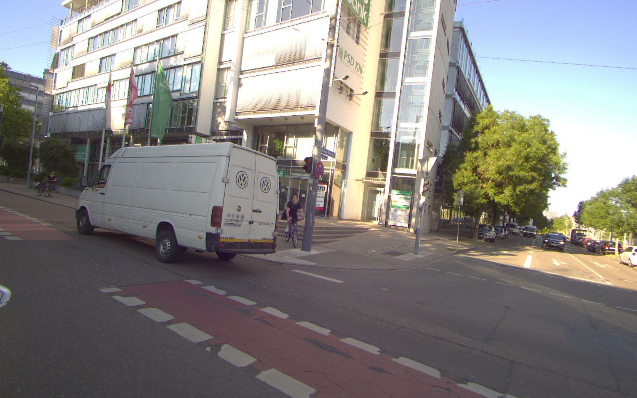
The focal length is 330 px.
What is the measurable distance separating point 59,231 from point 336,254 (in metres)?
8.27

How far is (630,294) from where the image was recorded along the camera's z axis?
36.9 ft

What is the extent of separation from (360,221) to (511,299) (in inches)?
726

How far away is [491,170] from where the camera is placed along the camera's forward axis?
25.7m

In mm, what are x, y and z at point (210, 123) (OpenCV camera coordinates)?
(-10169, -6813, 31273)

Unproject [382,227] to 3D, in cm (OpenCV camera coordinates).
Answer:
(441, 188, 2258)

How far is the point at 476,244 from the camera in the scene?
25967 mm

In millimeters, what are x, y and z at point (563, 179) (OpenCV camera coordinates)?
(18466, -1391, 24818)

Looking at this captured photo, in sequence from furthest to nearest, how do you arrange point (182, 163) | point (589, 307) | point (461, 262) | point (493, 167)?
1. point (493, 167)
2. point (461, 262)
3. point (589, 307)
4. point (182, 163)

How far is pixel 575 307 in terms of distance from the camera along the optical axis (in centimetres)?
765

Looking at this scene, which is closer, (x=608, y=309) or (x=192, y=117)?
(x=608, y=309)

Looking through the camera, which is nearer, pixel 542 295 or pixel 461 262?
pixel 542 295

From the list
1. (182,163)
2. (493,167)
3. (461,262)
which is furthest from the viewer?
(493,167)

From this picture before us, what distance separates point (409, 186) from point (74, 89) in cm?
4605

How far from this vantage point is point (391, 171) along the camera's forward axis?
2350 cm

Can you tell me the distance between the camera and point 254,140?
94.2ft

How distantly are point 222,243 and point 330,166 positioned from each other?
59.1 ft

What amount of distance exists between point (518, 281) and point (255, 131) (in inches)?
904

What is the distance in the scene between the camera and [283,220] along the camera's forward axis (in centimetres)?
736

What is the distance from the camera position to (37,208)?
48.3 ft

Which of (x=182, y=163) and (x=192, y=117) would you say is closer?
(x=182, y=163)

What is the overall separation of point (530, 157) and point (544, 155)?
3.64 feet

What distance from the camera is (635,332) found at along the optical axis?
6.10 m
